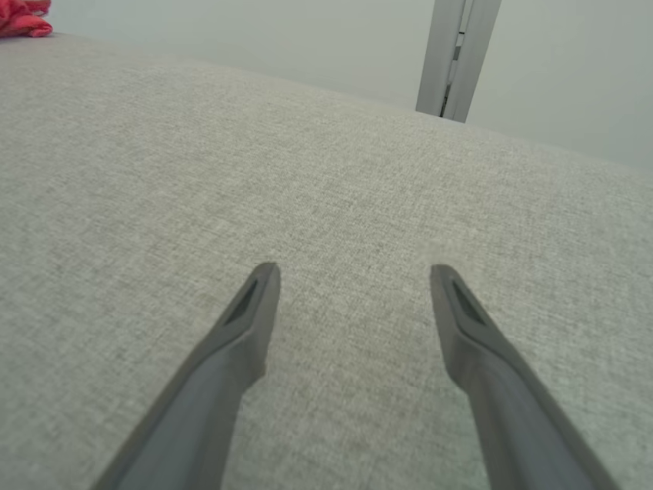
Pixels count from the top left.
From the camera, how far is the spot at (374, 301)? 0.12 metres
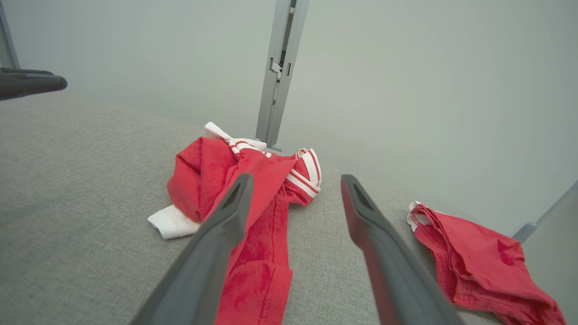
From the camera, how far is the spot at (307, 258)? 0.24 metres
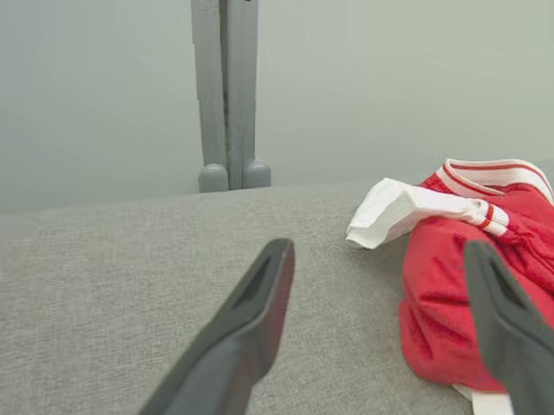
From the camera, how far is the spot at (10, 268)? 0.28 metres
